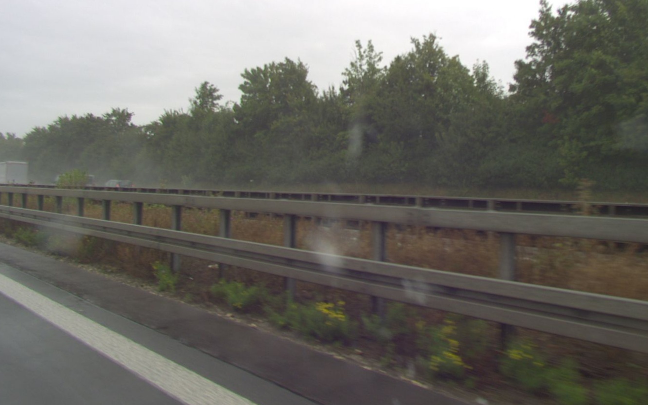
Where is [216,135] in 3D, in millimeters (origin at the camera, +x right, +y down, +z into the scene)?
(-11089, -6850, 51199)

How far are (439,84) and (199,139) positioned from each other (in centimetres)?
3383

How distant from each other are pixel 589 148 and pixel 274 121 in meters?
29.0

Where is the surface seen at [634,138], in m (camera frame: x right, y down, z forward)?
(15.94, -3.14, 23.68)

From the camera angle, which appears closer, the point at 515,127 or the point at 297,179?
the point at 515,127

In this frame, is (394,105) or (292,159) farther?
(292,159)

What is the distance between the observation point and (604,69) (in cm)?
2498

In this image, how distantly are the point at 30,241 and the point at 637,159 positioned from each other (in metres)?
27.0

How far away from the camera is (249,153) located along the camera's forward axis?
163 feet

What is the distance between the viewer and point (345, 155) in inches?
1594

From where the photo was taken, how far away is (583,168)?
2575 cm

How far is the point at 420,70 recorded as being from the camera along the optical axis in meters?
36.4

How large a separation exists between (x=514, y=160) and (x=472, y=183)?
3.28 metres

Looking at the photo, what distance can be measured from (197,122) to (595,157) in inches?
1799

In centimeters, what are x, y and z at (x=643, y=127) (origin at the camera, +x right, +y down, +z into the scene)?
(1576, -353, 2266)

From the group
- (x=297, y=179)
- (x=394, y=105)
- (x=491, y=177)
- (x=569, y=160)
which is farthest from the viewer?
(x=297, y=179)

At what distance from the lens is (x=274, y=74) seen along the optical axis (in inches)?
1884

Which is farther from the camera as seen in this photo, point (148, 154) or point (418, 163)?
point (148, 154)

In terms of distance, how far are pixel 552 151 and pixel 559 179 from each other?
238 centimetres

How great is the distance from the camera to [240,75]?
51.1 meters

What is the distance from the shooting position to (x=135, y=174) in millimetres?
65958

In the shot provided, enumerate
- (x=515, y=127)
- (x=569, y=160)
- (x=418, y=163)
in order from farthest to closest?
(x=418, y=163) > (x=515, y=127) > (x=569, y=160)

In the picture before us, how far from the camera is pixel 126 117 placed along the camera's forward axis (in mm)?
78402
